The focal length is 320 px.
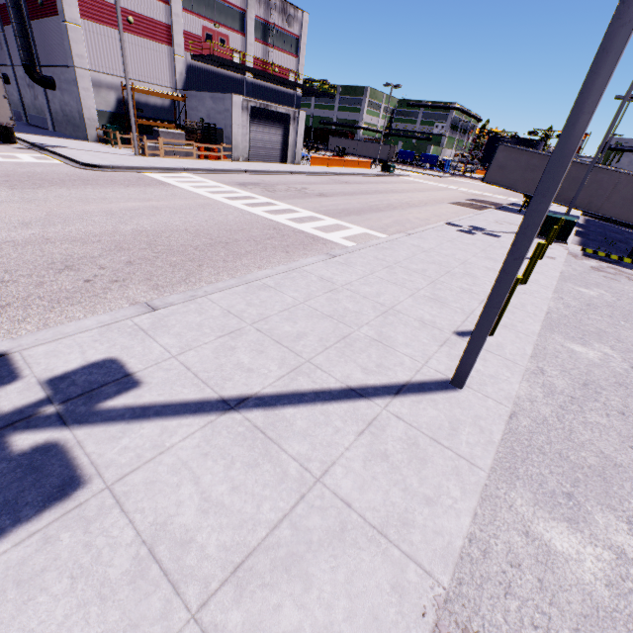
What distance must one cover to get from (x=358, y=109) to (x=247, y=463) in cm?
9239

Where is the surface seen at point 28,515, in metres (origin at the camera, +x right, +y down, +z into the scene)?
(-2.20, 1.52, 2.41)

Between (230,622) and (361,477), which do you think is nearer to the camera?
(230,622)

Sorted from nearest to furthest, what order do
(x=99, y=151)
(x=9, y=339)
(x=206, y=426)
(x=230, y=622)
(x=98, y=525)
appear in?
1. (x=230, y=622)
2. (x=98, y=525)
3. (x=206, y=426)
4. (x=9, y=339)
5. (x=99, y=151)

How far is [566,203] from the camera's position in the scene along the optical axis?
861 inches

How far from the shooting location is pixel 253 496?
2.77 metres

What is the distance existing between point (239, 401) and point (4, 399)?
239cm

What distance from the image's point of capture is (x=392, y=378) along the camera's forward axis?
175 inches

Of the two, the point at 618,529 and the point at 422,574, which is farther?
the point at 618,529

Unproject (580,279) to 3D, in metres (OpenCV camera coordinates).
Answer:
(8.86, -1.25, 10.64)

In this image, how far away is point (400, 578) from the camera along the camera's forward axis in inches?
93.9

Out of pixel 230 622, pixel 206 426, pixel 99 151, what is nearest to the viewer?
pixel 230 622

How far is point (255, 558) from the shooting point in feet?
7.78

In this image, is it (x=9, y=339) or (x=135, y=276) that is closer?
(x=9, y=339)

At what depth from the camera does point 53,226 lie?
8594 millimetres

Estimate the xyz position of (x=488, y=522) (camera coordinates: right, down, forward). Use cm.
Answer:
(162, 195, 299)

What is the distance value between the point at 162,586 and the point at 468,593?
229cm

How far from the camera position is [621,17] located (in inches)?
101

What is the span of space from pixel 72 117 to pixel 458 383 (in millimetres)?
36176

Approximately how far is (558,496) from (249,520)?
3201mm

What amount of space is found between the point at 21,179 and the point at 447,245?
16995 mm

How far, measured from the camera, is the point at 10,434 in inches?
116

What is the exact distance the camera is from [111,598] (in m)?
2.07
